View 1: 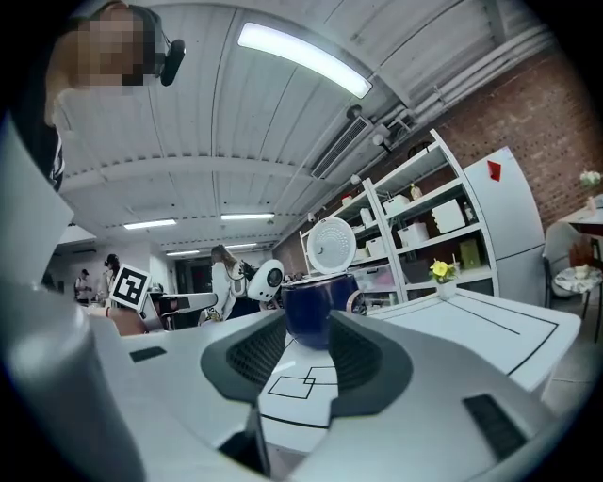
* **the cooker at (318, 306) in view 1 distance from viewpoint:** 0.4 m
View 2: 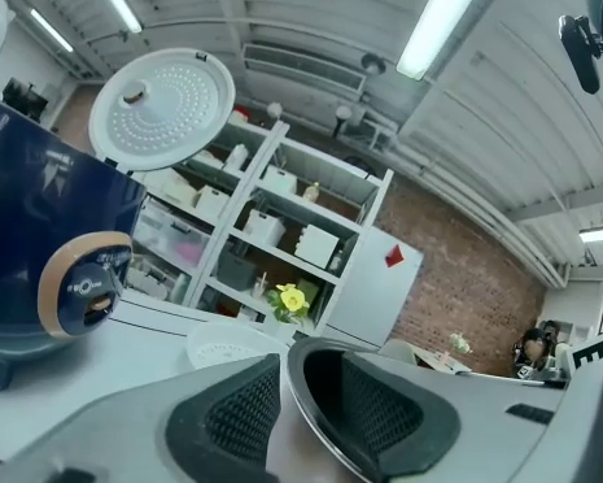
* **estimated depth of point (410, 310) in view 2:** 1.9 m
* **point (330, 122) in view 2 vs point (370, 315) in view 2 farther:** point (330, 122) in view 2
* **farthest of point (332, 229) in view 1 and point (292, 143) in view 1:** point (292, 143) in view 1
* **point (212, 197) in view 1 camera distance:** 2.5 m
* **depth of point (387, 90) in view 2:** 1.6 m
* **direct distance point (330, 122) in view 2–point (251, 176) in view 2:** 1.2 m
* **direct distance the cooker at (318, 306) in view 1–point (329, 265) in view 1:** 0.3 m
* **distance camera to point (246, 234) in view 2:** 1.4 m
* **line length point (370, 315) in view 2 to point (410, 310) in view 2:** 0.9 m
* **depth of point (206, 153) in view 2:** 1.6 m
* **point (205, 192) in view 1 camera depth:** 2.3 m
